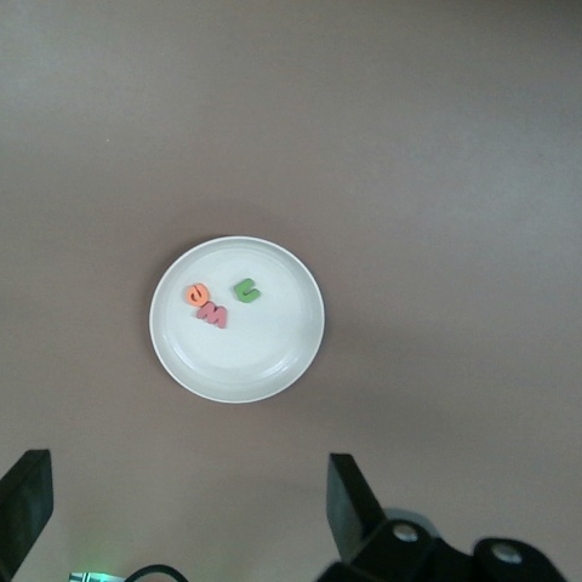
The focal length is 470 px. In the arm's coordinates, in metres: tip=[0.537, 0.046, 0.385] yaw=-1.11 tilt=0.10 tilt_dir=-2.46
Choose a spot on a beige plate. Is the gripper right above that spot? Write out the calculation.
Beige plate: pixel (258, 352)
Spot straight below the gripper: (204, 273)
Error right in the picture ~ 0.062 m
Error up in the picture ~ -0.097 m
Picture right, in the arm's axes = (cos(yaw), sin(yaw)) = (cos(-1.11), sin(-1.11)) = (0.445, -0.896)
Picture up, in the arm's axes = (-sin(yaw), cos(yaw)) = (0.896, 0.445)
Move = error right * picture right + error up * picture up = 0.062 * (0.445, -0.896) + (-0.097) * (0.896, 0.445) = (-0.059, -0.099) m
New position = tip + move = (0.537, 0.046) + (-0.059, -0.099) = (0.478, -0.053) m
Length of the move = sqrt((-0.059)**2 + (-0.099)**2) = 0.115 m
Lined up (within 0.02 m)? 0.115 >= 0.02, so no
